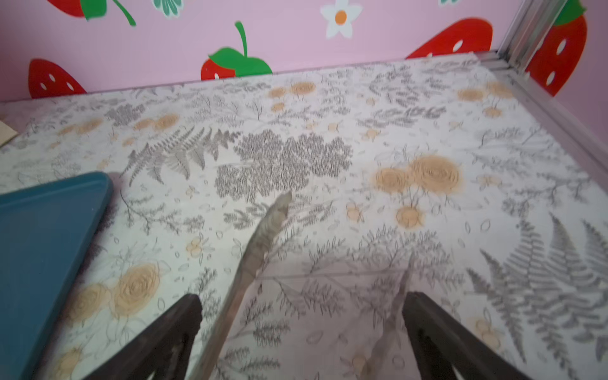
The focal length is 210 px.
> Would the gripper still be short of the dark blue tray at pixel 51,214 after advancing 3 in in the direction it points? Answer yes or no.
Yes
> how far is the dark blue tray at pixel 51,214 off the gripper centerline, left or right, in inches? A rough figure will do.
left: 11
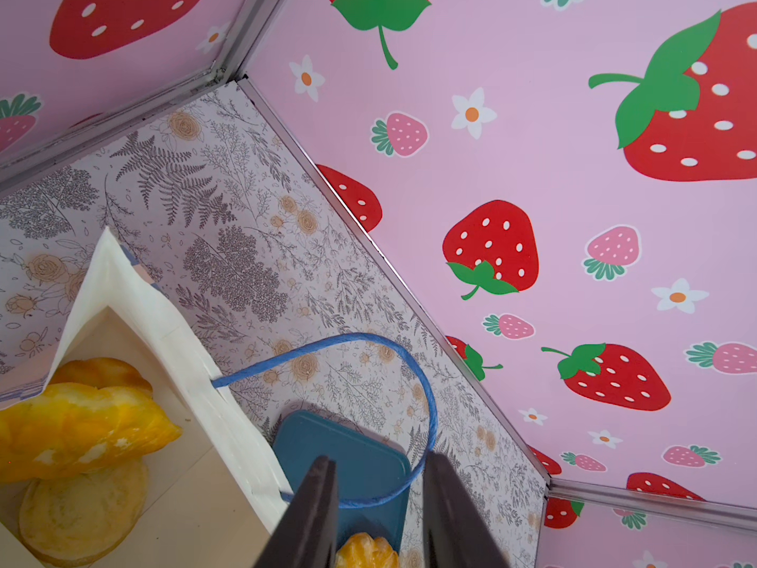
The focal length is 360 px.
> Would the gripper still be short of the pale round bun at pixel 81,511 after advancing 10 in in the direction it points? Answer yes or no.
No
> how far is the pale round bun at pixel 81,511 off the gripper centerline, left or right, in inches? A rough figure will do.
left: 10
